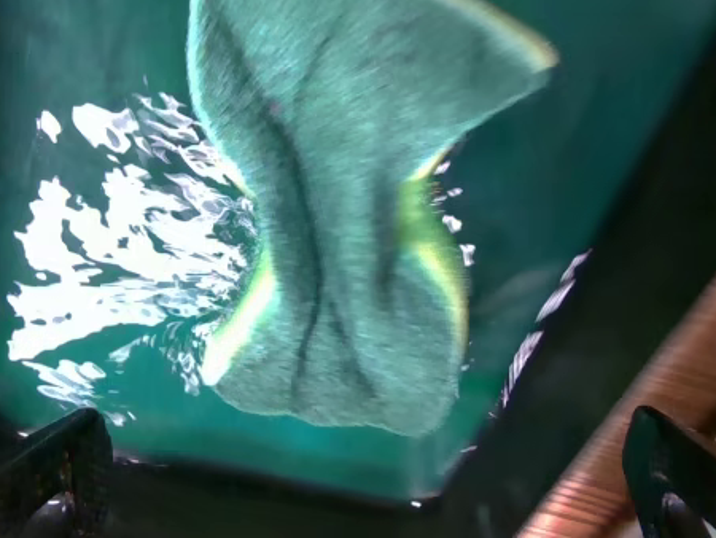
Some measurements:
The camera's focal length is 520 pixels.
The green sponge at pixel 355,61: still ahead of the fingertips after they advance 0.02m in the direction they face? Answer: Yes
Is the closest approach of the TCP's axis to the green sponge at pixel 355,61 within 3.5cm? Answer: No
